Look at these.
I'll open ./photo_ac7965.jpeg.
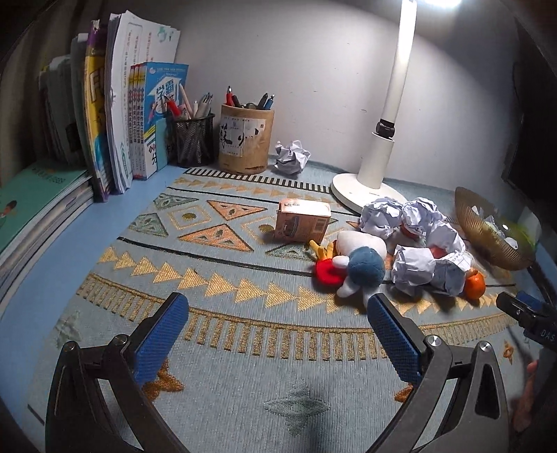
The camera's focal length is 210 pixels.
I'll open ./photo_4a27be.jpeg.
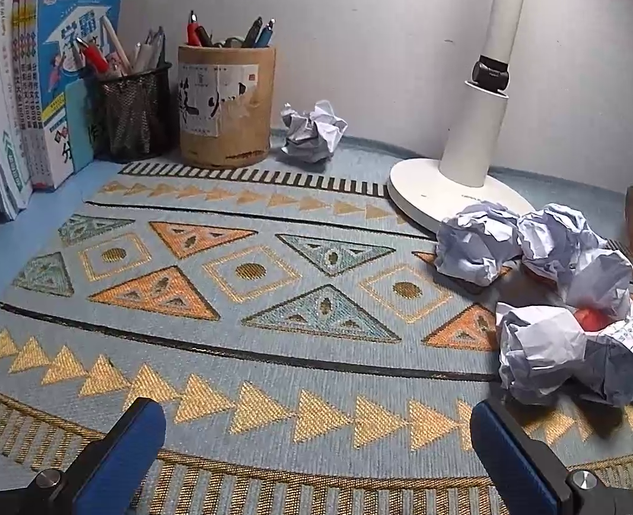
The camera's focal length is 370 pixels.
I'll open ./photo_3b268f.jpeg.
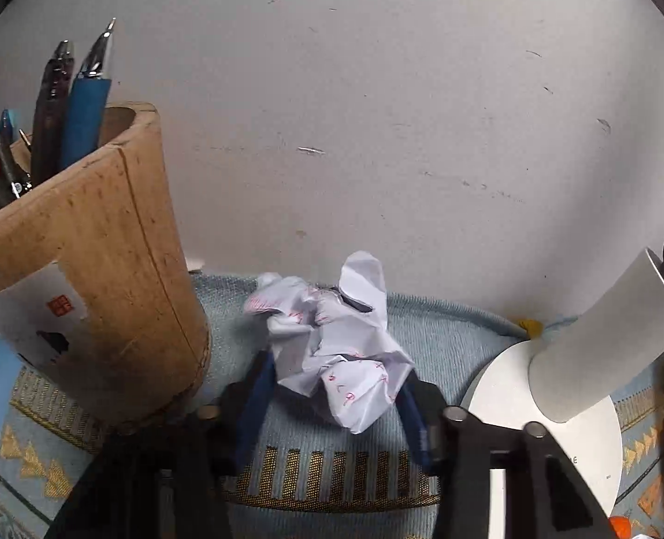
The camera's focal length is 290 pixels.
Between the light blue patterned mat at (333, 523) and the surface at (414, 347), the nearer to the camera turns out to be the light blue patterned mat at (333, 523).
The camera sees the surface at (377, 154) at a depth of 10.8 cm.
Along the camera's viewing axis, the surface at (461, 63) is 7.7 cm out.
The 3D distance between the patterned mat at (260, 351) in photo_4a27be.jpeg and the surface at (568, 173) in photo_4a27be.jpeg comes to 45.5 cm.
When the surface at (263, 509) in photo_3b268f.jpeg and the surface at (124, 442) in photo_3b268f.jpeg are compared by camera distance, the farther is the surface at (263, 509) in photo_3b268f.jpeg.
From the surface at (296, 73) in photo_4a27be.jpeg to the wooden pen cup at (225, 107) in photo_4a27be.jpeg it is 10.9 cm.
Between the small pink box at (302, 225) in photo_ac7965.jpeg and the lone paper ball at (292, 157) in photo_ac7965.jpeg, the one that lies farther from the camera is the lone paper ball.
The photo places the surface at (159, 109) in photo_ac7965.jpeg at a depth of 29.6 cm.
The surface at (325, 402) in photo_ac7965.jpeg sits 11.2 cm from the camera.
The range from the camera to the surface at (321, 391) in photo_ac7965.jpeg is 11.9 cm.
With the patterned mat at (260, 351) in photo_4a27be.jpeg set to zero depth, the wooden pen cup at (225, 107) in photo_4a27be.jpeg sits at 12.7 cm.
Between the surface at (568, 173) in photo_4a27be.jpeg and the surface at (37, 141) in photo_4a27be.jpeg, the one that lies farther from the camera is the surface at (568, 173) in photo_4a27be.jpeg.
